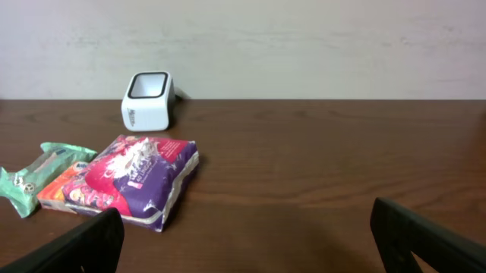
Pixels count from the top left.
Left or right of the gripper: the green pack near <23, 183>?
I'm going with left.

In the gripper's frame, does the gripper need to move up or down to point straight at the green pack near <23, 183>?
The gripper should go down.

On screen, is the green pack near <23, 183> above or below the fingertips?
The green pack near <23, 183> appears above the fingertips in the picture.

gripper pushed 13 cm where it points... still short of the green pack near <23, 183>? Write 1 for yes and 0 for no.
1

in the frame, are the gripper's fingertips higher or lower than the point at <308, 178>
In the frame, the gripper's fingertips appear lower than the point at <308, 178>.

